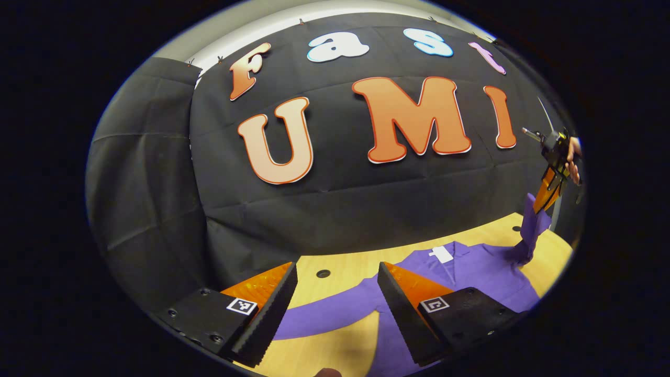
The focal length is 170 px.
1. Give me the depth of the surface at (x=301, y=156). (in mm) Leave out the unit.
584
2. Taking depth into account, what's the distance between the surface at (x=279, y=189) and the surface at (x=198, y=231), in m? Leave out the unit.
0.508
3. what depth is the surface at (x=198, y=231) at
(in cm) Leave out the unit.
60.5
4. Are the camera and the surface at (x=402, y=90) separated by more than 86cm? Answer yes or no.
no
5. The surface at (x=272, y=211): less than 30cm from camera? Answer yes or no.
no
